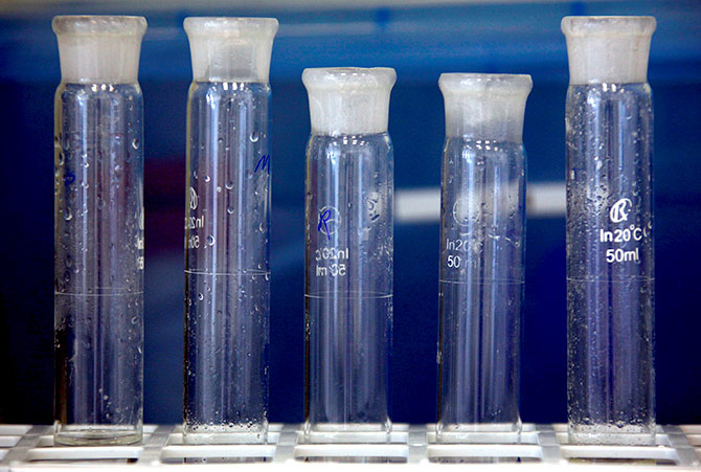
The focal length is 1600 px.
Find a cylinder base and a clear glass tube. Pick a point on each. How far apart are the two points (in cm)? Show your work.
Cylinder base: at (611, 434), depth: about 64.5 cm
Clear glass tube: at (97, 230), depth: about 65.1 cm
Difference in the image plane: about 22.4 cm
Depth difference = 65.1 - 64.5 = 0.6 cm
Straight-line distance = sqrt(difference in the image plane^2 + depth difference^2) = sqrt(22.4^2 + 0.6^2) = 22.4 cm
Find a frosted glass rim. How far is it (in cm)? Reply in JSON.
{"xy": [608, 26], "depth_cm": 63.6}
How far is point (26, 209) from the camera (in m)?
0.73
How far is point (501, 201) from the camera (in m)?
0.65
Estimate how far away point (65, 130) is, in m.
0.65
